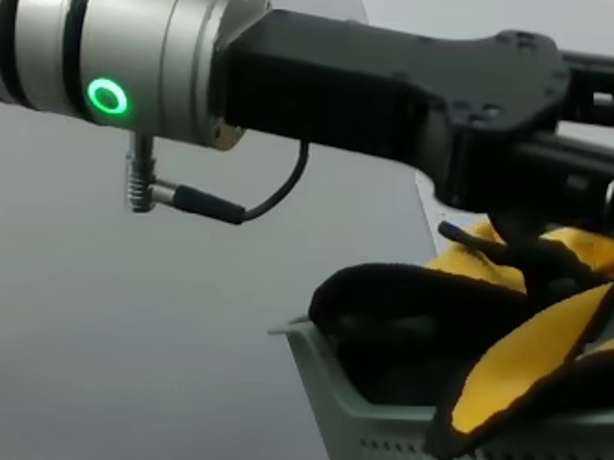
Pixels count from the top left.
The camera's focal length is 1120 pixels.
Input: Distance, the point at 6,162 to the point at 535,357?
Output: 46.8 centimeters
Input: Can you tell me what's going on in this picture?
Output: A silver and black robot arm with a glowing green ring light is positioned over a grey-green basket holding black and yellow fabric-like items.
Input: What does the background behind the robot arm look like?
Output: Plain, pale grey and smooth
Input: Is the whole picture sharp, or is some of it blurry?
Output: Somewhat soft and blurry overall
